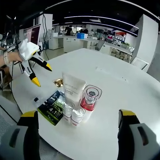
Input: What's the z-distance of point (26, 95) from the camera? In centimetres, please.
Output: 29.0 centimetres
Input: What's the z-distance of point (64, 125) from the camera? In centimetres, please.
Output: 21.6 centimetres
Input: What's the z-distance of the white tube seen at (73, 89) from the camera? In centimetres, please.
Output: 15.8 centimetres
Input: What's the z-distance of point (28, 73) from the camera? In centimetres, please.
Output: 22.1 centimetres
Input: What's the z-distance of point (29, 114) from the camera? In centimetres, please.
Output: 7.5 centimetres
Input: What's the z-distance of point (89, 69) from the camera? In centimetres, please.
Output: 55.0 centimetres
